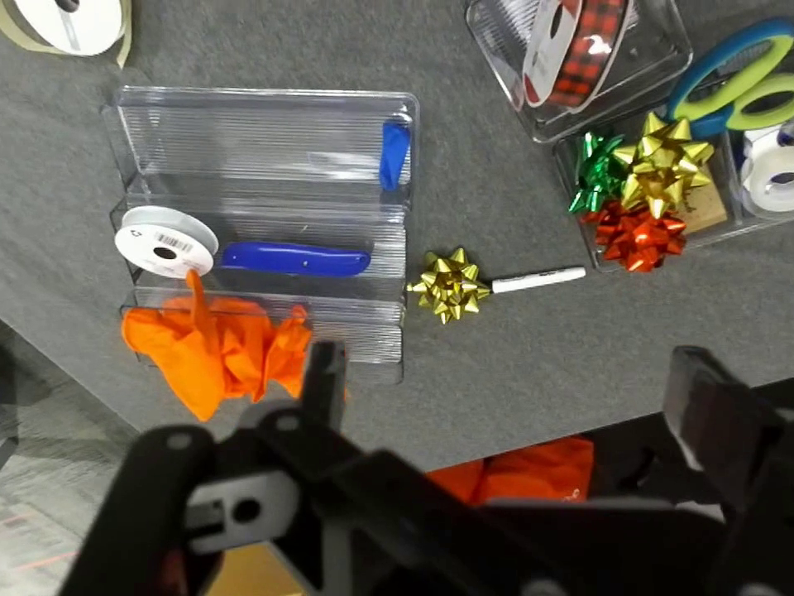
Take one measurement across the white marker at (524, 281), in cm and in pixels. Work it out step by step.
Actual size ~ 8.8 cm
Edges: (491, 287), (585, 272)
Apparent size = sqrt((585 - 491)**2 + (287 - 272)**2) = 95 px
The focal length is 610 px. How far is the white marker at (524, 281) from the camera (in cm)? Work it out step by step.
Distance = focal length * actual size / apparent size = 610 * 8.8 / 95 = 56.5 cm
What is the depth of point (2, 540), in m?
2.709
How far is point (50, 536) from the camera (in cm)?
263.8
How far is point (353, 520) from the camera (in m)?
0.090
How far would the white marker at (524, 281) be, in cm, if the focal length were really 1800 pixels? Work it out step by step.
Distance = focal length * actual size / apparent size = 1800 * 8.8 / 95 = 166.7 cm
